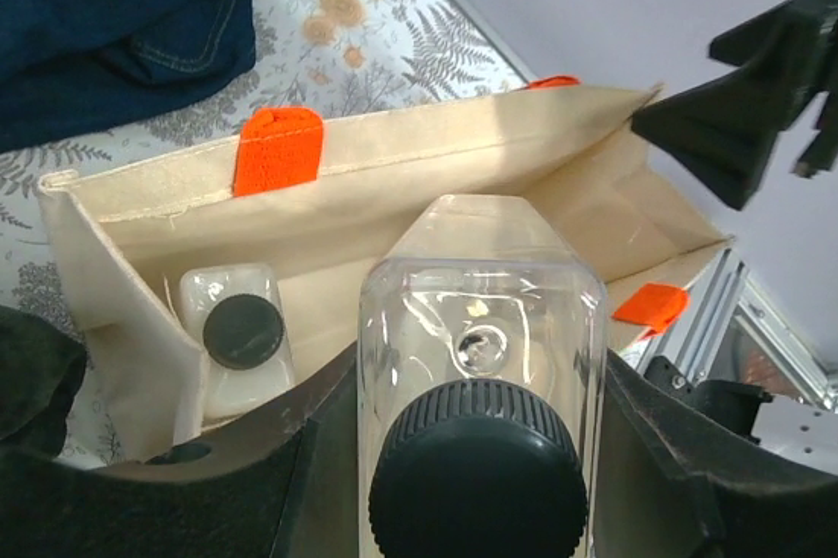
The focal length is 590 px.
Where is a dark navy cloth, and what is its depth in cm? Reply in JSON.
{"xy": [126, 11], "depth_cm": 41.0}
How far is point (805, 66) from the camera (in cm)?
22.3
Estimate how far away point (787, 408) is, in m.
0.480
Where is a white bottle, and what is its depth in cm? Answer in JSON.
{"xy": [228, 301], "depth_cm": 28.2}
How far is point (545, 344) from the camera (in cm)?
10.9
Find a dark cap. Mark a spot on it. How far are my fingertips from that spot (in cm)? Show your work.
Where the fingertips would meet: pixel (476, 345), depth ~ 14.9 cm
Dark cap: pixel (478, 497), depth ~ 9.1 cm
Forward = object depth - fingertip depth = 9.1 - 14.9 = -5.8 cm
Right of the fingertips ~ 0.2 cm
Down from the fingertips ~ 1.6 cm
Distance = sqrt(forward**2 + right**2 + down**2) = sqrt((-5.8)**2 + 0.2**2 + 1.6**2) = 6.0 cm
